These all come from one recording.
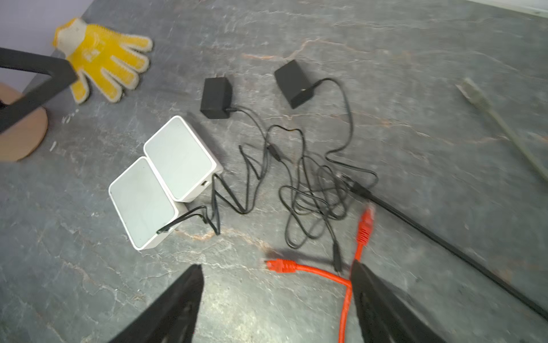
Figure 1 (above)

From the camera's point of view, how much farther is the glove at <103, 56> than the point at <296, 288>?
Roughly 0.14 m.

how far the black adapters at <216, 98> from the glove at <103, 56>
0.28 m or so.

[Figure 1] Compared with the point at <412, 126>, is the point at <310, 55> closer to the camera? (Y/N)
N.

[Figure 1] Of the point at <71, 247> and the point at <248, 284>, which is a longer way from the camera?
The point at <71, 247> is more distant.

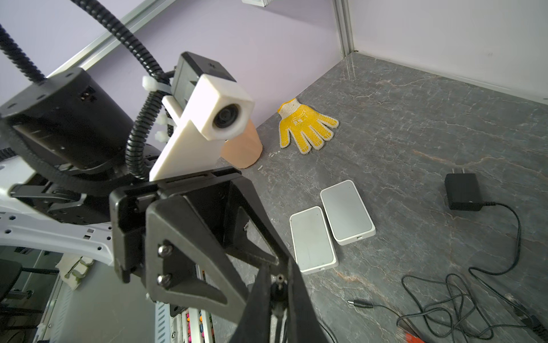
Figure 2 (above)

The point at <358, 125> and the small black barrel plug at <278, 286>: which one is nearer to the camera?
Pretty sure it's the small black barrel plug at <278, 286>.

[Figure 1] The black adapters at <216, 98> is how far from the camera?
0.27 m or so.

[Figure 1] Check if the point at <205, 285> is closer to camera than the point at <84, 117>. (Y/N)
Y.

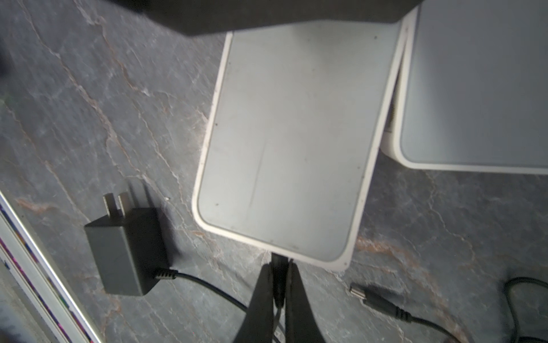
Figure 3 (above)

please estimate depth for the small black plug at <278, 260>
It's roughly 0.08 m from the lens.

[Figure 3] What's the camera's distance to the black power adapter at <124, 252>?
Around 0.12 m.

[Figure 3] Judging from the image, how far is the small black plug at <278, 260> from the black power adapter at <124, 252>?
Best guess: 0.11 m.

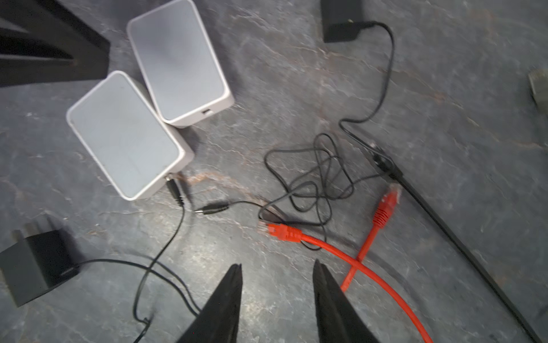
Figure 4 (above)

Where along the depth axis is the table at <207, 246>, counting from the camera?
0.20 m, roughly.

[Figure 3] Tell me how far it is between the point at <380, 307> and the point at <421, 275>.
Straight line: 0.03 m.

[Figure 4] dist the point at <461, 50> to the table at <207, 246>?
Just about 0.33 m.

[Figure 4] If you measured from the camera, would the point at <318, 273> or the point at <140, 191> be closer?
The point at <318, 273> is nearer the lens.

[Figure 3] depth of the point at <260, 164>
About 0.08 m from the camera.

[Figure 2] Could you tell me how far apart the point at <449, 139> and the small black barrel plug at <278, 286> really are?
Around 0.45 m.

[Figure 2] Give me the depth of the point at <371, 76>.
About 0.56 m.

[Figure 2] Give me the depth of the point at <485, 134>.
It's roughly 0.34 m from the lens.

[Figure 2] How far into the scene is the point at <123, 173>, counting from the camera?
Looks like 0.17 m.

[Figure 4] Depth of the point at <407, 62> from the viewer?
The depth is 0.20 m.

